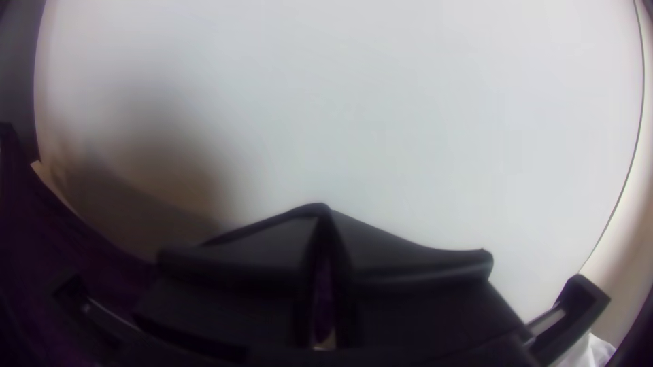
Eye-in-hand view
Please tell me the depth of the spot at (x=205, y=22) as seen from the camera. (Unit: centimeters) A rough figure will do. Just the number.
22
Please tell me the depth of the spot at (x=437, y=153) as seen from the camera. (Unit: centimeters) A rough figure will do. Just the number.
24
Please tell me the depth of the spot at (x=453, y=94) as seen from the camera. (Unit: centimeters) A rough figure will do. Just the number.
22
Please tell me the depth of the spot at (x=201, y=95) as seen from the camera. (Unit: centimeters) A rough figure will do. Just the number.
25
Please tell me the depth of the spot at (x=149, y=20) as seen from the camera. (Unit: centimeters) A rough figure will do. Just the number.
22
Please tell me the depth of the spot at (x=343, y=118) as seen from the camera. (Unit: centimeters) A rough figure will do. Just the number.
24
